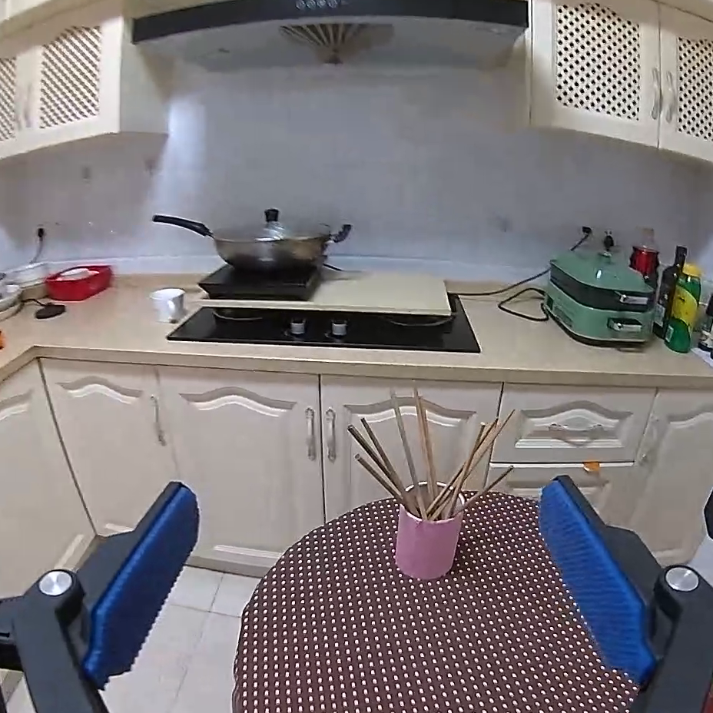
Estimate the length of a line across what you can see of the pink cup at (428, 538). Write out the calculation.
Physical size ≈ 7.7 cm
Opposite edges: (396, 538), (458, 538)
Size in the image = 458 - 396 = 62 px
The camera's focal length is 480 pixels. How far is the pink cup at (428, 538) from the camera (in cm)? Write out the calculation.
Depth = focal length × physical size / size in the image = 480 × 7.7 / 62 = 59.6 cm
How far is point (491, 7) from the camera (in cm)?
75.2
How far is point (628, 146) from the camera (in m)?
1.076
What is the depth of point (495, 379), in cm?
99.6
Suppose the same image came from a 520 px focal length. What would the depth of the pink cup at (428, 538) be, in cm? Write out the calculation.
Depth = focal length × physical size / size in the image = 520 × 7.7 / 62 = 64.6 cm
